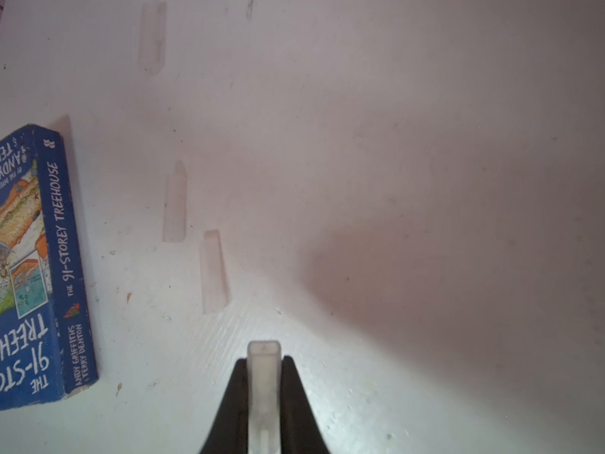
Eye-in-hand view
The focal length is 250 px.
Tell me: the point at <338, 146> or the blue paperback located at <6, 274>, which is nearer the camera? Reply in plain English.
The point at <338, 146>, I think.

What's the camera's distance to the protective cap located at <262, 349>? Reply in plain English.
8.4 centimeters.

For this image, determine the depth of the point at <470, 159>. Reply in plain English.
The point at <470, 159> sits about 12.1 centimeters away.

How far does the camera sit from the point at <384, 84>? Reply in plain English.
About 13.1 centimeters.

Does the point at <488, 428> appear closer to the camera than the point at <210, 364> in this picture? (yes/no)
yes

